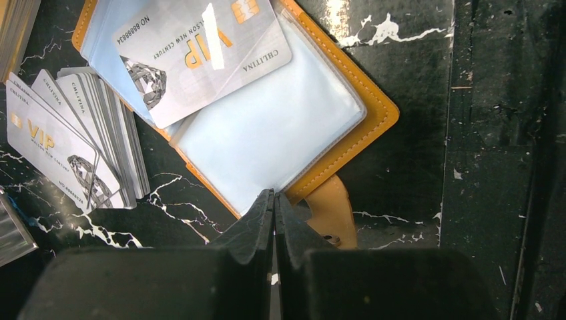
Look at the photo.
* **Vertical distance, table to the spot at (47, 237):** 0 cm
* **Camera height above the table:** 13 cm
